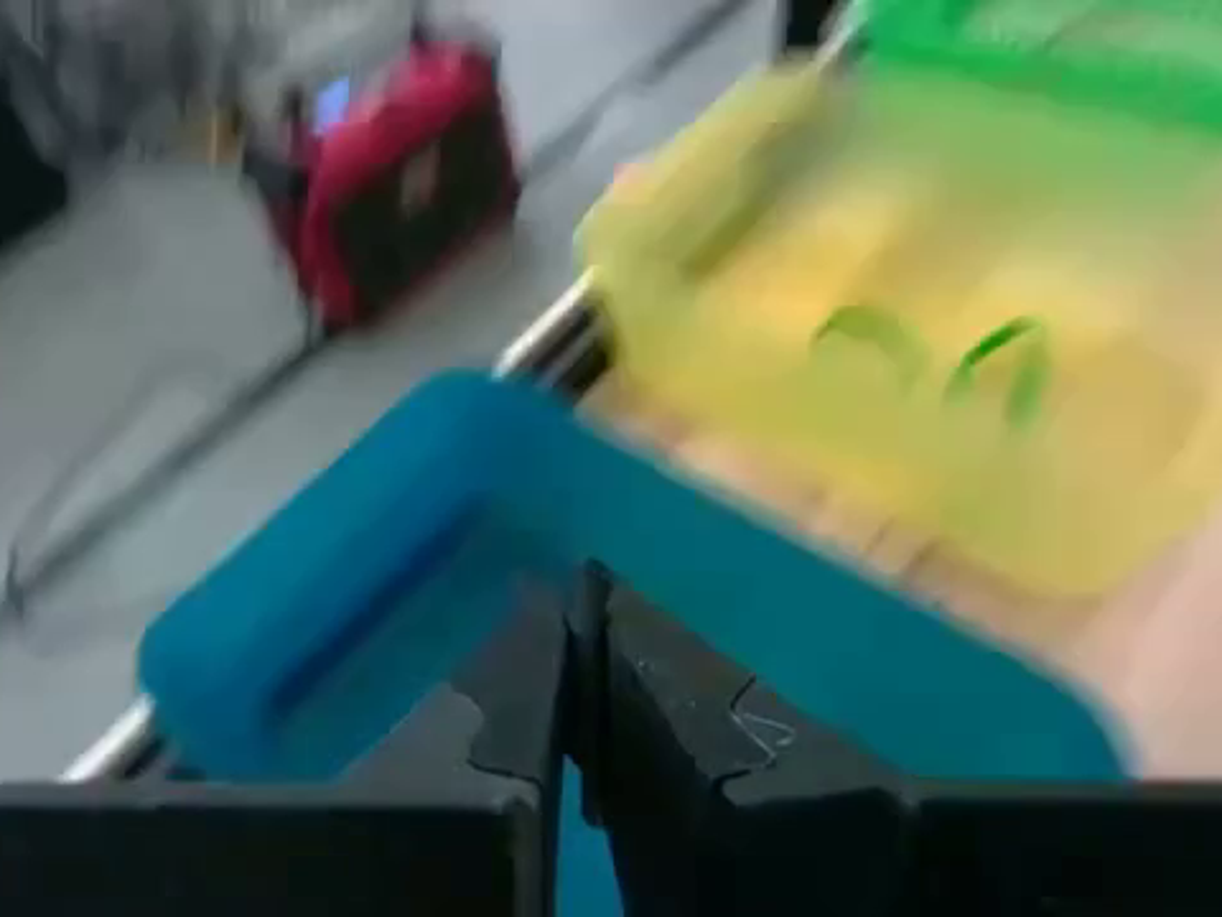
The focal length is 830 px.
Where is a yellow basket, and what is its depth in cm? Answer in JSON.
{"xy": [945, 284], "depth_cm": 30.5}
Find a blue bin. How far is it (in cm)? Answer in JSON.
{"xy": [482, 492], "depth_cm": 26.9}
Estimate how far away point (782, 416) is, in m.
0.253
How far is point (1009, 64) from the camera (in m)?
0.308
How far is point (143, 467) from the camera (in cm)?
155.7
